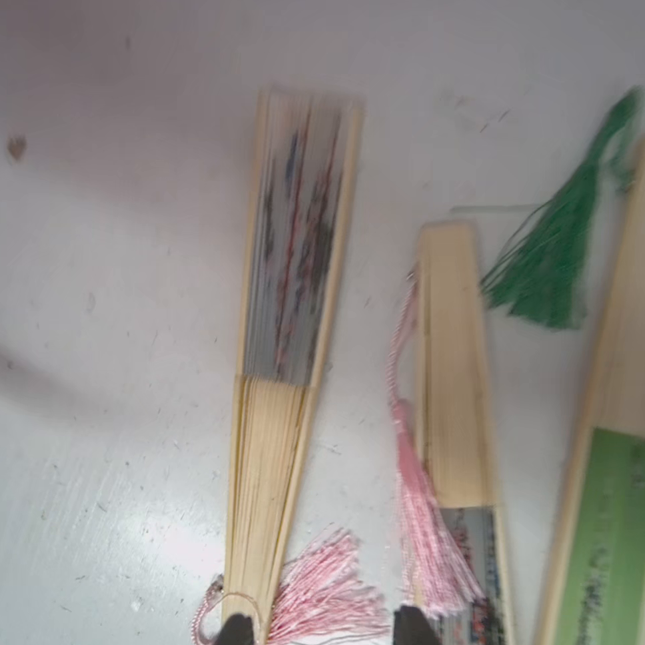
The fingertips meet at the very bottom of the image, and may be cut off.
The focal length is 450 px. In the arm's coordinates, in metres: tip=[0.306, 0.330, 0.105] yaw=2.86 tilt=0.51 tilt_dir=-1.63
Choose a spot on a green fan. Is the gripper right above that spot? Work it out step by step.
Green fan: pixel (620, 418)
Going straight down, the gripper lands at: (312, 513)
Offset right in the picture ~ 0.118 m
Offset up in the picture ~ 0.038 m
Picture right, in the arm's axes = (cos(yaw), sin(yaw)) = (cos(2.86), sin(2.86)) = (-0.961, 0.278)
Picture up, in the arm's axes = (-sin(yaw), cos(yaw)) = (-0.278, -0.961)
Move = offset right * picture right + offset up * picture up = 0.118 * (-0.961, 0.278) + 0.038 * (-0.278, -0.961) = (-0.124, -0.004) m
Goal = tip + move = (0.306, 0.330) + (-0.124, -0.004) = (0.182, 0.326) m
Length of the move = sqrt((-0.124)**2 + (-0.004)**2) = 0.124 m
Lined up (within 0.02 m)? 0.124 >= 0.02, so no
